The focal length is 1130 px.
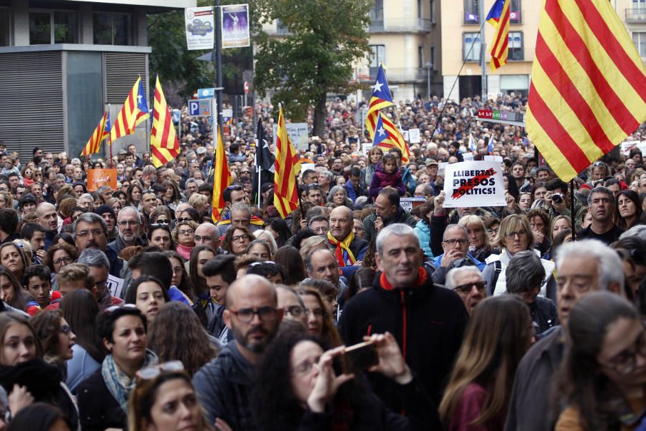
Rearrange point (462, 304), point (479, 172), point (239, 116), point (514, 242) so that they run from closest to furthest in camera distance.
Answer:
point (462, 304), point (514, 242), point (479, 172), point (239, 116)

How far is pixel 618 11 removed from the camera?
77171 mm

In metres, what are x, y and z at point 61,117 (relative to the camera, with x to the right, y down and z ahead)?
(-7.79, -2.92, 33.79)

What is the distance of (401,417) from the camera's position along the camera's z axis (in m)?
4.52

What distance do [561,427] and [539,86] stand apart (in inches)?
205

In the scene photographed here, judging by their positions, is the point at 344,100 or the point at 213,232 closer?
the point at 213,232

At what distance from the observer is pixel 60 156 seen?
24891mm

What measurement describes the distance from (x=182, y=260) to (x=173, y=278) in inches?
8.8

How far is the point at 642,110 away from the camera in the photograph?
8.45m

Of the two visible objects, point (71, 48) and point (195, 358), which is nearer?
point (195, 358)

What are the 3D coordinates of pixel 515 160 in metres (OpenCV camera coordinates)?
(3.42, -0.97, 20.06)

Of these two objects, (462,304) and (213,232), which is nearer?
(462,304)

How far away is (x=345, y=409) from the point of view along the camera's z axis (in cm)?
433

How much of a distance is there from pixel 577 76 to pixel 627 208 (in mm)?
2517

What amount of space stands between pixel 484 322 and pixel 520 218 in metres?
4.56

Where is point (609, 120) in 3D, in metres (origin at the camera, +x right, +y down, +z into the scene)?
(2.15, -0.71, 8.51)

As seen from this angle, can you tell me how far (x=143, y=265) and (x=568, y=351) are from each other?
5127mm

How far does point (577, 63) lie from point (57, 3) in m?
27.6

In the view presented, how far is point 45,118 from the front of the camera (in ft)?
112

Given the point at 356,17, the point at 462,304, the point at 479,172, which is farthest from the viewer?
the point at 356,17

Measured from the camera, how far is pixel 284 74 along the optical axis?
140 feet

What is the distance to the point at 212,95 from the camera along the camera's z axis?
34.3m

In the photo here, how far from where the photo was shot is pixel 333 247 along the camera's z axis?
10.7 metres
